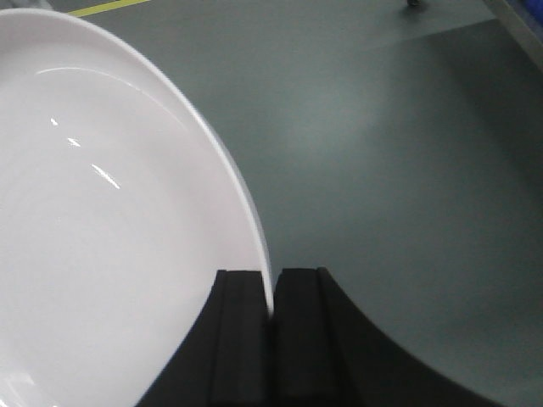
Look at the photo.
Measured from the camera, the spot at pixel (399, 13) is 70.6 in away.
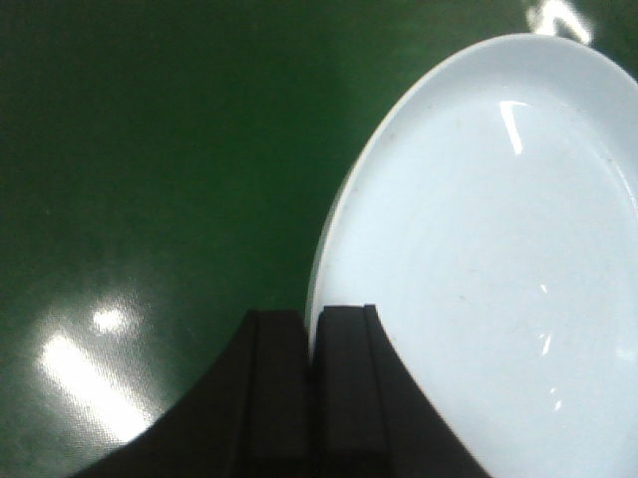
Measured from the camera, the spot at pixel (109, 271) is 10.3 in away.
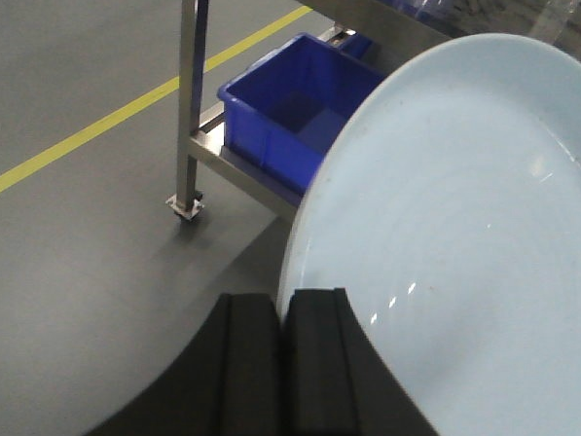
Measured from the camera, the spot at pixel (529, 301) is 7.3 in away.
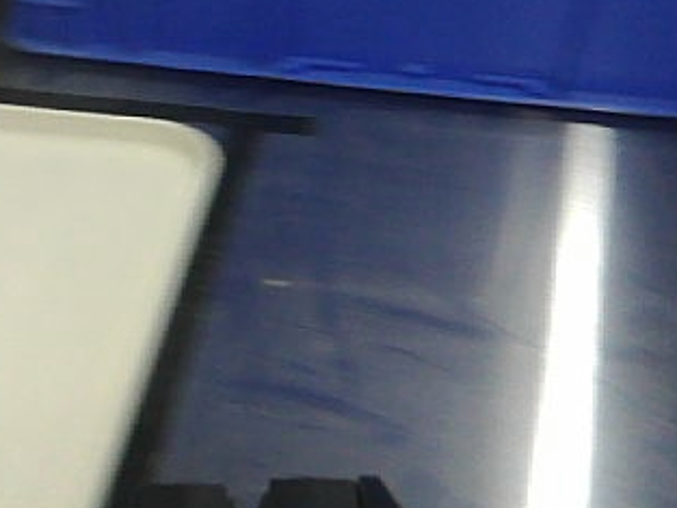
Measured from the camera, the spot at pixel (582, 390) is 13.8 in away.
